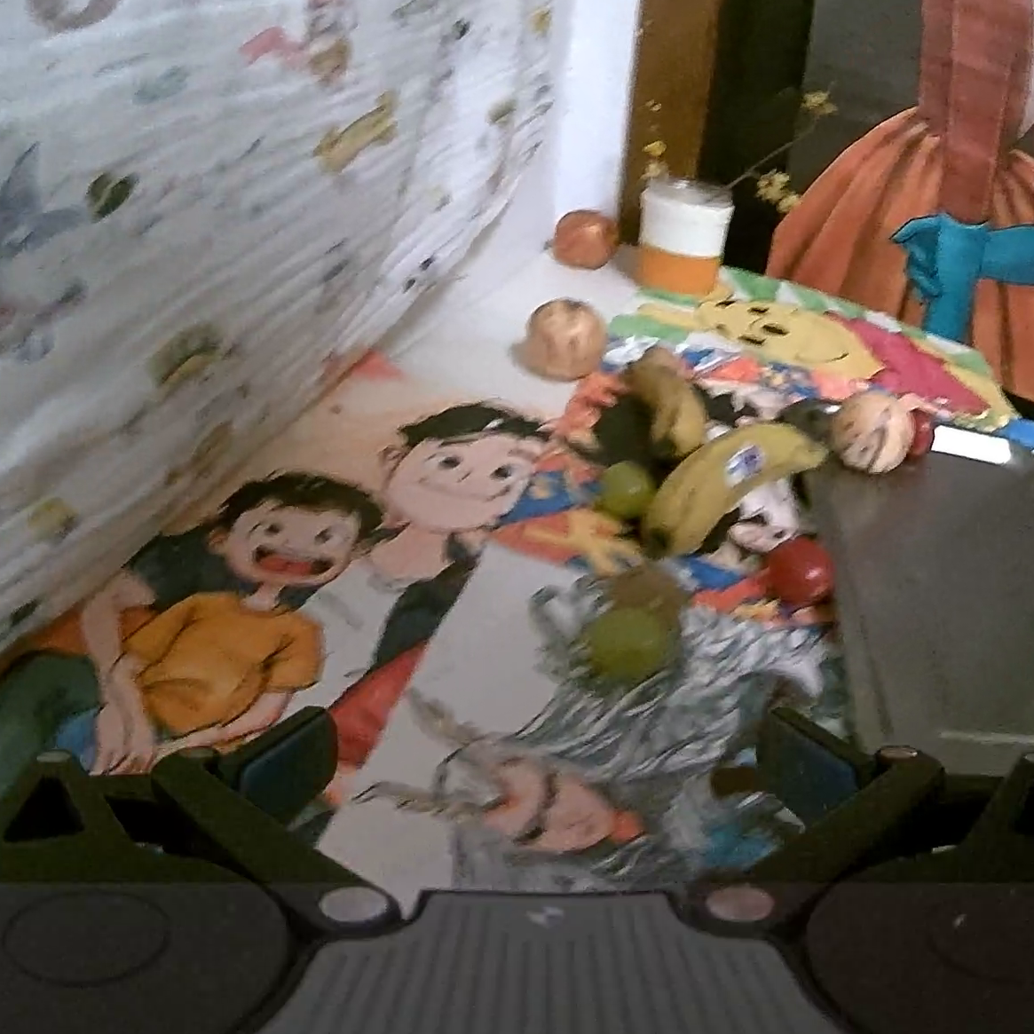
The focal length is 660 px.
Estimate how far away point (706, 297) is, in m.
0.569
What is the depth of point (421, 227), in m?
0.359
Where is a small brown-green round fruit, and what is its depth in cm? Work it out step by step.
Position in the image: (627, 489)
Opposite edges: (617, 517), (635, 463)
Size in the image = sqrt((635 - 617)^2 + (517 - 463)^2) = 57 px
Real size: about 2.6 cm
Depth = focal length * real size / size in the image = 660 * 2.6 / 57 = 30.1 cm
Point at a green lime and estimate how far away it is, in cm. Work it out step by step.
Position in the image: (627, 642)
Opposite edges: (592, 666), (663, 621)
Size in the image = sqrt((663 - 592)^2 + (666 - 621)^2) = 84 px
Real size: about 2.9 cm
Depth = focal length * real size / size in the image = 660 * 2.9 / 84 = 22.8 cm
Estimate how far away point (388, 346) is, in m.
0.402
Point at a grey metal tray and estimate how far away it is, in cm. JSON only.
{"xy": [991, 637], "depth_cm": 25.9}
